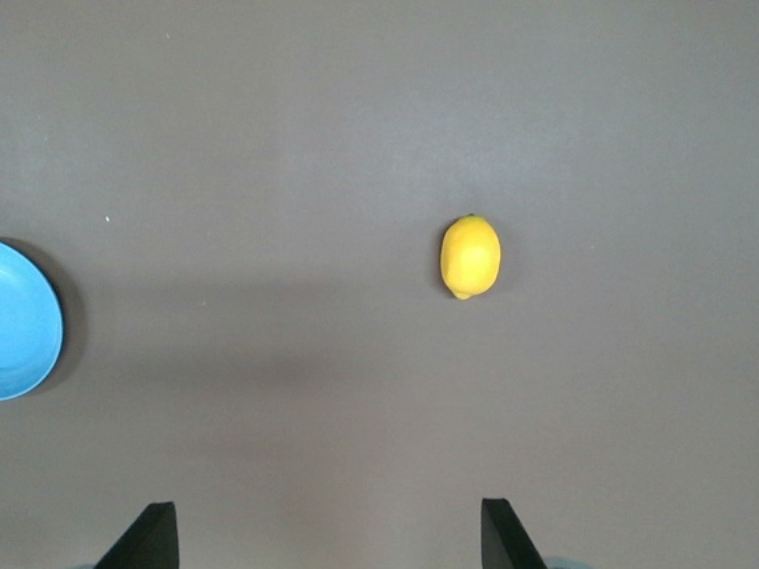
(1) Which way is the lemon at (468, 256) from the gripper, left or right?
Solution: right
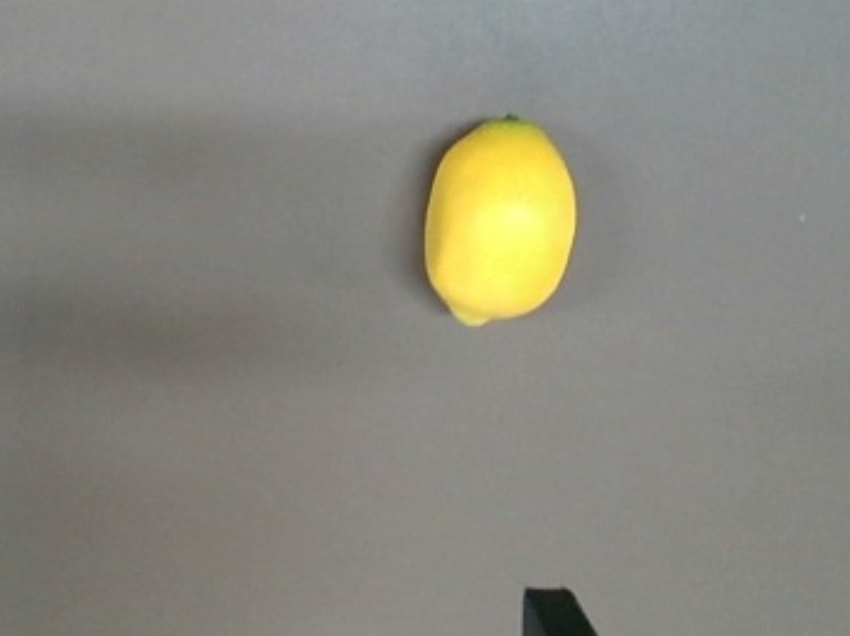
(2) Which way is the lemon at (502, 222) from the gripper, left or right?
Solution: right
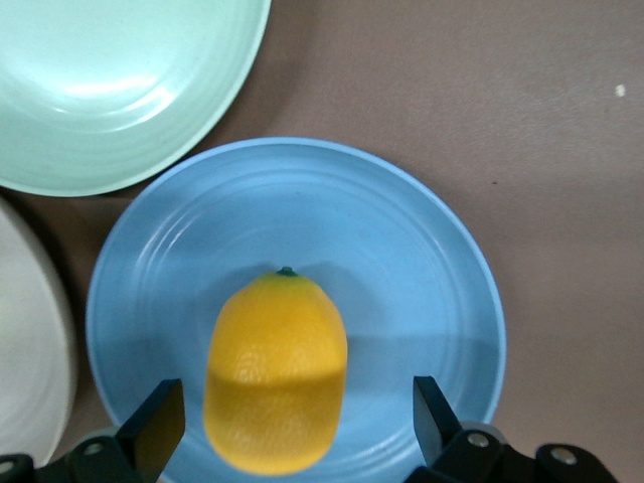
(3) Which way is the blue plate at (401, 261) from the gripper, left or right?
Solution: right
